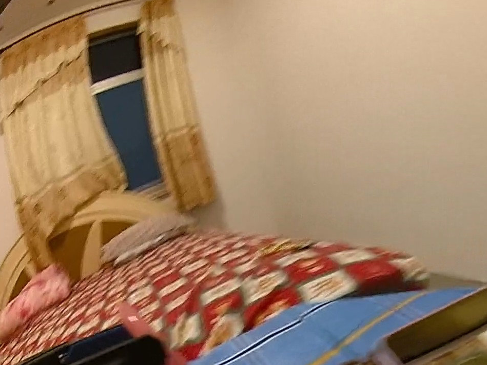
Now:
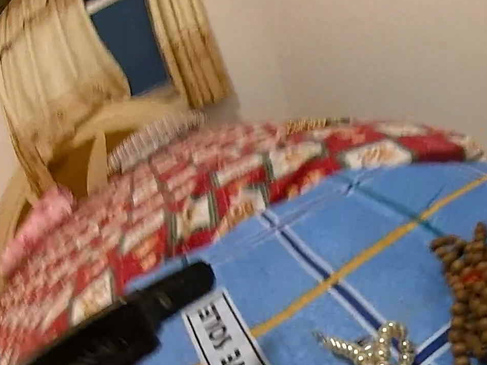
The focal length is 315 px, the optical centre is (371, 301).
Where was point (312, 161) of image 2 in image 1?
[278, 291]
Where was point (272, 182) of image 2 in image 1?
[247, 308]
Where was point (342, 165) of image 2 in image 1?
[299, 297]
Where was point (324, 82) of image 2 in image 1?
[302, 194]
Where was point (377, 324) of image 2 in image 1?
out of view
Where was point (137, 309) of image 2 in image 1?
moved
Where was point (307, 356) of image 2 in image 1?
out of view
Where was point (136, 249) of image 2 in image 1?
hidden
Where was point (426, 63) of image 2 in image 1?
[391, 175]
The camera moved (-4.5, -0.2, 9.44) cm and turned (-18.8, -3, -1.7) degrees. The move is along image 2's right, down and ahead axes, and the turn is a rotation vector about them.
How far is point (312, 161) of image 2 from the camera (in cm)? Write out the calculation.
In image 1: (278, 291)
Lens distortion: too large to triangulate
Estimated depth ≈ 35.7 cm
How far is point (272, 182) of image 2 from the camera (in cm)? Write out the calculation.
In image 1: (247, 308)
Lens distortion: too large to triangulate
Estimated depth ≈ 33.3 cm
